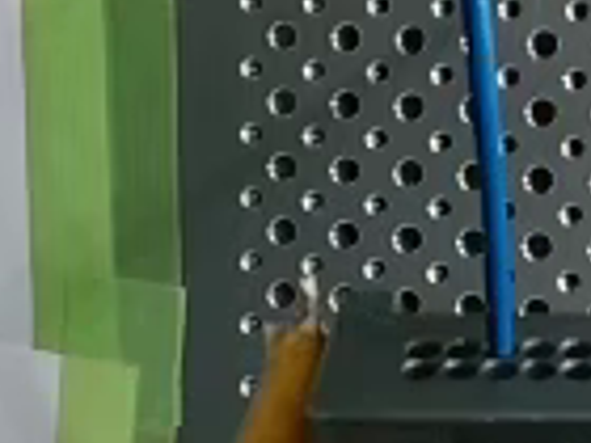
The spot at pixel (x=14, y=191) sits 16.9 inches from the camera.
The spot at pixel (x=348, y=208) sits 15.4 inches from the camera.
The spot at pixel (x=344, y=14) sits 15.0 inches from the camera.
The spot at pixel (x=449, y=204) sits 15.1 inches from the camera.
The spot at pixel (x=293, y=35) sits 15.4 inches from the camera.
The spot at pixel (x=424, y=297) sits 15.2 inches from the camera.
